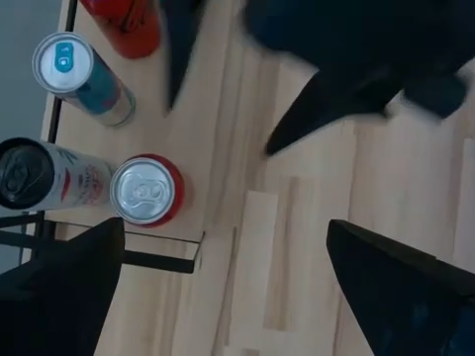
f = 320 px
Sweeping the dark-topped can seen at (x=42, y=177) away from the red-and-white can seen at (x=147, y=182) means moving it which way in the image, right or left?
Left
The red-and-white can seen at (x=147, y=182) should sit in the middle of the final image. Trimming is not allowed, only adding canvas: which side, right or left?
Left
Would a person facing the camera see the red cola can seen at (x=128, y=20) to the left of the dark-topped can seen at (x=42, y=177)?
Yes
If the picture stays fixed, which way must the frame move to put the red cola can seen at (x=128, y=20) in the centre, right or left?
Left
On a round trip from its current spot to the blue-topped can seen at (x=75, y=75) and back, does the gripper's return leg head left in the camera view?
No
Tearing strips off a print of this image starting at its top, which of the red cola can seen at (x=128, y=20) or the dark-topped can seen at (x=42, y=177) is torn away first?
The red cola can
